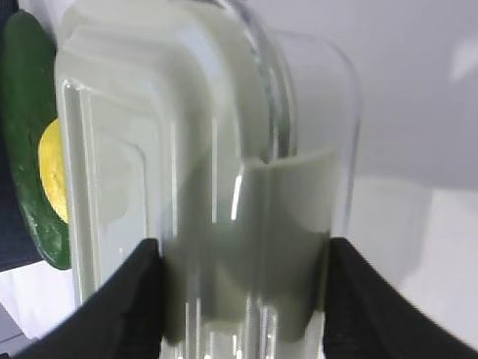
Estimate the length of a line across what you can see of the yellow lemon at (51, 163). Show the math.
Actual size ≈ 4.6 cm
Edges: (48, 126), (55, 212)
Size in pixels = √((55 − 48)² + (212 − 126)²) = 86 px
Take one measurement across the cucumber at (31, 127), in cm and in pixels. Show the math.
Actual size ≈ 16.5 cm
Edges: (23, 10), (40, 253)
Size in pixels = √((40 − 23)² + (253 − 10)²) = 244 px
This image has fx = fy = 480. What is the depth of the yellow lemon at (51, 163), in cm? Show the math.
Distance from the camera = focal length × actual size ÷ size in pixels = 480 × 4.6 ÷ 86 = 25.7 cm
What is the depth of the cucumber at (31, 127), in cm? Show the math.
Distance from the camera = focal length × actual size ÷ size in pixels = 480 × 16.5 ÷ 244 = 32.5 cm
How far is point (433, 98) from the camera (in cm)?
12.8
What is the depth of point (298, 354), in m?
0.110
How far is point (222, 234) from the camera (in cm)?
9.7
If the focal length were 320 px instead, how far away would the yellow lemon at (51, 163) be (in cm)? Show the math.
Distance from the camera = focal length × actual size ÷ size in pixels = 320 × 4.6 ÷ 86 = 17.1 cm
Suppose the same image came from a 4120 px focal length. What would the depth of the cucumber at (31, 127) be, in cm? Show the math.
Distance from the camera = focal length × actual size ÷ size in pixels = 4120 × 16.5 ÷ 244 = 278.6 cm
